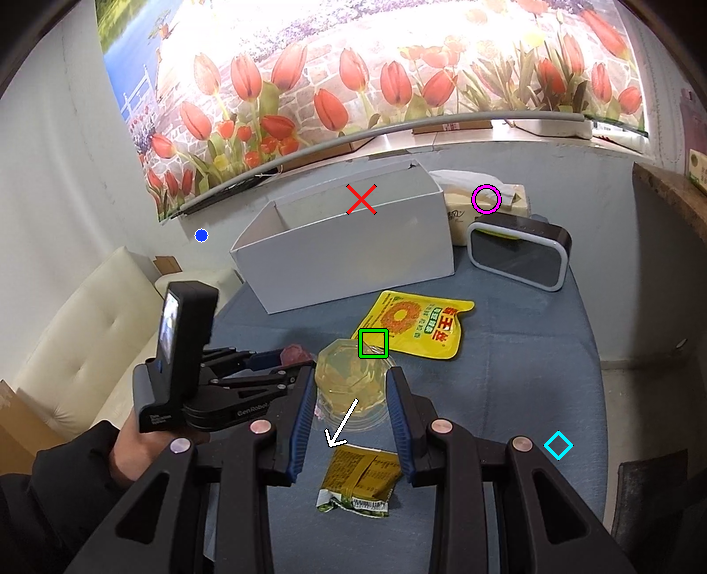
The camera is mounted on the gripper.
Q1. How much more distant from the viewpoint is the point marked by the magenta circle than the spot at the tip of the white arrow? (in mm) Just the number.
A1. 88

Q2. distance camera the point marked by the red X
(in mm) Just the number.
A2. 482

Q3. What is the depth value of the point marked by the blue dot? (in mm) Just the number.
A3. 895

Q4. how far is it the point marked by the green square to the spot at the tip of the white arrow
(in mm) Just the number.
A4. 121

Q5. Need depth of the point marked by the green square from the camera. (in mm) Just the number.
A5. 298

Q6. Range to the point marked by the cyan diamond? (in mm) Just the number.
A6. 150

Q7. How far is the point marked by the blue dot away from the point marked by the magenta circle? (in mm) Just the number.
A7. 949

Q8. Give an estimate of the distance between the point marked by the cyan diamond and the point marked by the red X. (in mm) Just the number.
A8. 479

